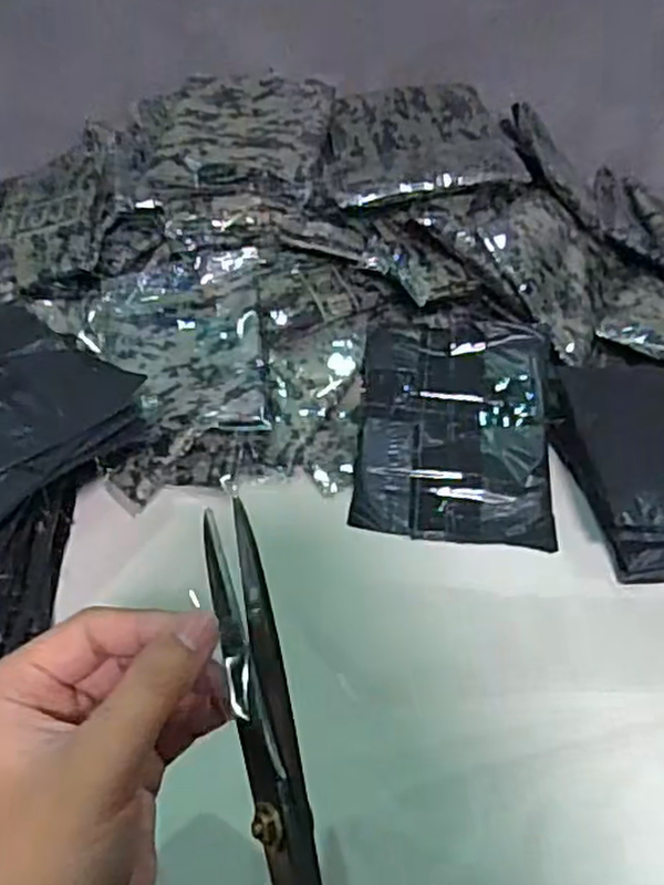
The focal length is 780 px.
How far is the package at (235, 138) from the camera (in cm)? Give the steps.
Edge pixels: (134, 119), (331, 115)
Physical size ≈ 15.3 cm
Apparent size = √((331 - 134)² + (119 - 115)²) = 197 px
Distance from the camera = focal length · physical size / apparent size = 780 · 15.3 / 197 = 60.6 cm
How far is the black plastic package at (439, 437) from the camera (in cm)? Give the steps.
Edge pixels: (456, 325), (456, 543)
Physical size ≈ 15.4 cm
Apparent size = 543 - 325 = 218 px
Distance from the camera = focal length · physical size / apparent size = 780 · 15.4 / 218 = 55.1 cm
